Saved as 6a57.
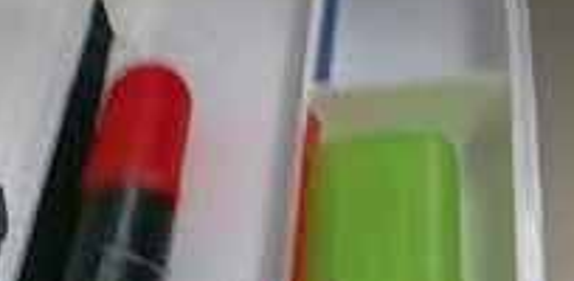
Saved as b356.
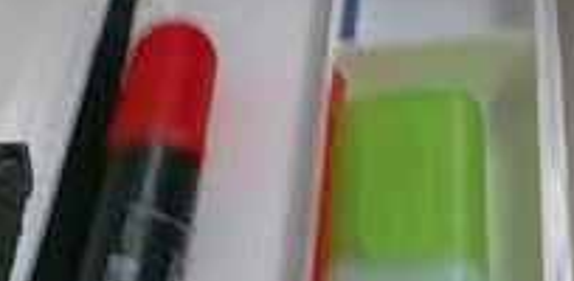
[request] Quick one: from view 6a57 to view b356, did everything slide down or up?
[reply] up
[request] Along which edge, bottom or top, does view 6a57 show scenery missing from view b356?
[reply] top
